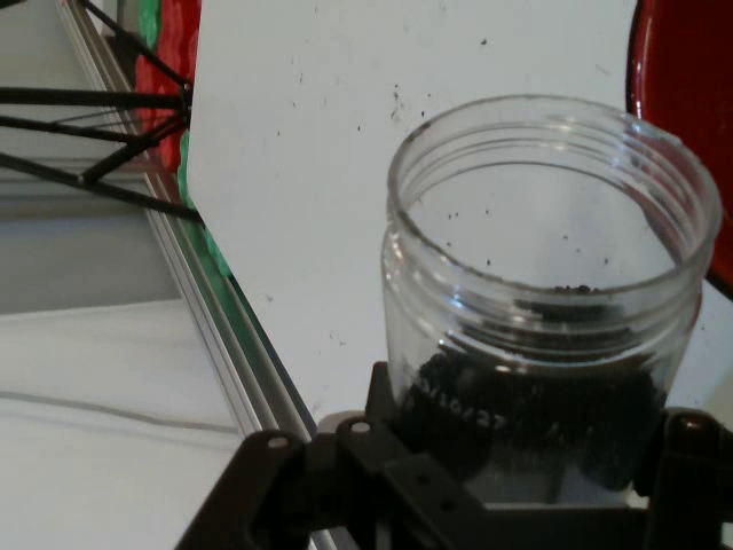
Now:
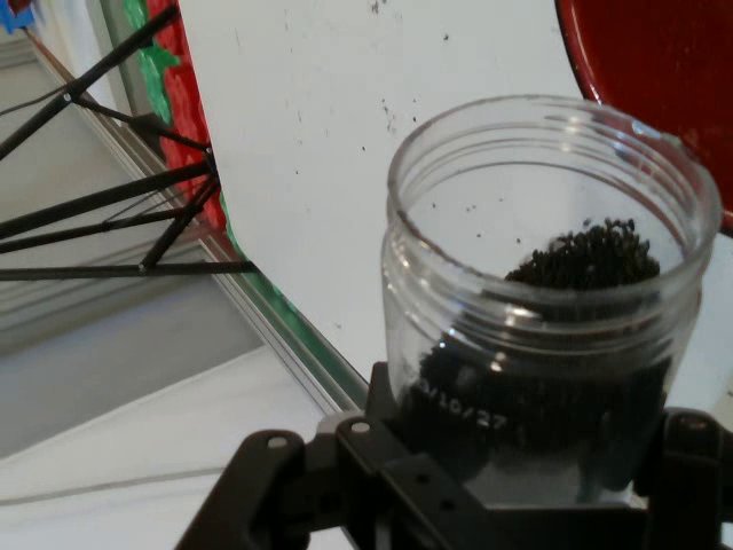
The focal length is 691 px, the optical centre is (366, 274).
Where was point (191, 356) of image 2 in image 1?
[101, 287]
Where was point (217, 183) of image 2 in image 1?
[184, 122]
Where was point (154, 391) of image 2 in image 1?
[50, 309]
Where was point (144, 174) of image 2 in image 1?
[106, 89]
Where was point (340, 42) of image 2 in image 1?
[371, 16]
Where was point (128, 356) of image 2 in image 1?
[34, 267]
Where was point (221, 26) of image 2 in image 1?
out of view
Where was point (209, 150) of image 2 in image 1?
[187, 86]
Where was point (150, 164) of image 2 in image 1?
[116, 82]
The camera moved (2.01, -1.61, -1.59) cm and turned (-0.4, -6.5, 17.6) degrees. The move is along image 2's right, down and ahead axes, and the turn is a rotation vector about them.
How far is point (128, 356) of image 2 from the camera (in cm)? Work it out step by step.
Match in image 1: (34, 267)
Lens distortion: small
Without the rotation = (34, 267) rotated by (0.4, 6.5, -17.6) degrees = (137, 347)
Parallax in x = 137 − 128 = 9 px, too small to triangulate
Depth by eye ≈ 106.5 cm
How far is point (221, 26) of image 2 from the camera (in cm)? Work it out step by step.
Match in image 1: out of view, so can't triangulate
Depth by eye ≈ 67.5 cm
